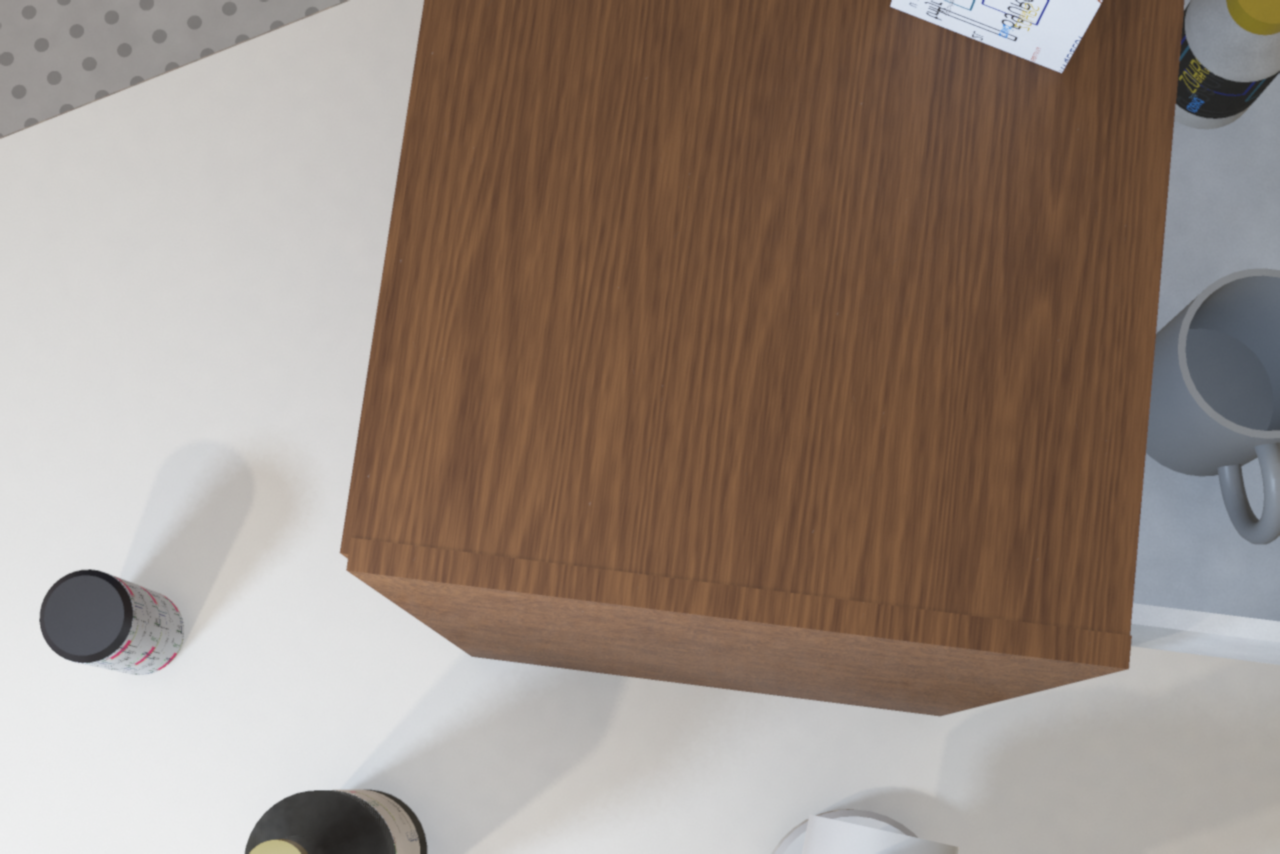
What distance separates the point at (312, 339) from the camera, in meters? The camera is 1.31 m from the point at (312, 339).
From where this photo was taken, how far away is the point at (486, 388), in meters? 0.78 m from the camera.
Tell me how far into the scene the can at (110, 623) sits, measured from the camera. [meters] The camera is 1.15 m from the can at (110, 623).
which one is more distant the mug at (1230, 386) or the point at (306, 378) The point at (306, 378), I'd say.
What's the distance to the point at (674, 635) from the camera position, in meters? About 0.88 m from the camera.
Can you tell how far the point at (147, 441) is from the camera, in meters? Somewhere near 1.30 m.
What is the direct line distance between the mug at (1230, 386) and the can at (110, 623), in meters? 0.62 m
I want to know how far the point at (844, 813) is from the camera. [meters] Somewhere near 1.22 m.
